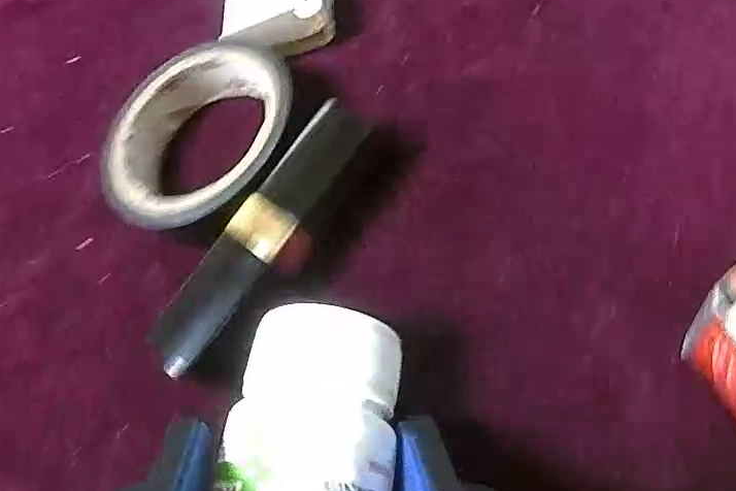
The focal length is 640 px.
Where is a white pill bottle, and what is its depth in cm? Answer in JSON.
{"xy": [308, 446], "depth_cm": 10.6}
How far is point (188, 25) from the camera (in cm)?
20.9
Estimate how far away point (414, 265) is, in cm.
14.5
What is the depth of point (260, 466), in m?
0.106
